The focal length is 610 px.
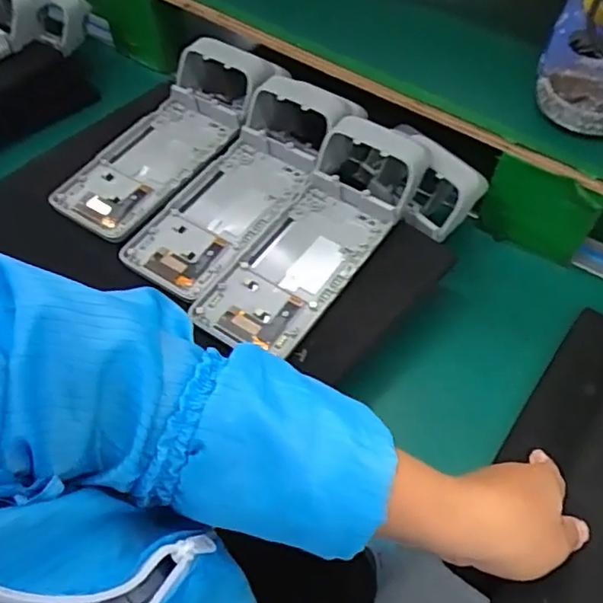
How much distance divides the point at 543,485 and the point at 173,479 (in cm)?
20.4

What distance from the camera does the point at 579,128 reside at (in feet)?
1.508

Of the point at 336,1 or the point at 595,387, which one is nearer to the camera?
the point at 595,387

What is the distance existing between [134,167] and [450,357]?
1.018ft

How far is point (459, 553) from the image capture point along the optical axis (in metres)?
0.298

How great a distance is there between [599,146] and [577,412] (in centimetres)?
20.6

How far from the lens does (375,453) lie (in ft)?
0.964

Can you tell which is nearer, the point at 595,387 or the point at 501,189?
the point at 595,387

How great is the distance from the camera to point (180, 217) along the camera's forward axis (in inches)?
18.95

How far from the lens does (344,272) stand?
0.447m

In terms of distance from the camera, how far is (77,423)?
0.266 meters

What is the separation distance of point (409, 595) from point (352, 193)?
2.875 ft

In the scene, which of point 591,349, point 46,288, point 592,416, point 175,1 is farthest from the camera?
point 175,1

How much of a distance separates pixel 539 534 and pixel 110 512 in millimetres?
215

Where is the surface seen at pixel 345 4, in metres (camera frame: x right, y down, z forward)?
(0.046, -0.312, 0.637)

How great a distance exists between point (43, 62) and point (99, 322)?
1.648ft

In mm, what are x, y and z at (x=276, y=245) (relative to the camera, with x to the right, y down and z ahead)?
(-19, -43, 469)

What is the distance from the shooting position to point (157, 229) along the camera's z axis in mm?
477

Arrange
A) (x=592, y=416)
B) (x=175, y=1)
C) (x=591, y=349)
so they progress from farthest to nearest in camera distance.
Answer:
(x=175, y=1) > (x=591, y=349) > (x=592, y=416)

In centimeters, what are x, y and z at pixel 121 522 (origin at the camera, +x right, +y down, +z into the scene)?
(-8.7, 10.7, 29.2)

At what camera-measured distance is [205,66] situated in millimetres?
544

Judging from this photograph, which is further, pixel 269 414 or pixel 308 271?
pixel 308 271

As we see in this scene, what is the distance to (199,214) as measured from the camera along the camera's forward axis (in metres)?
0.484
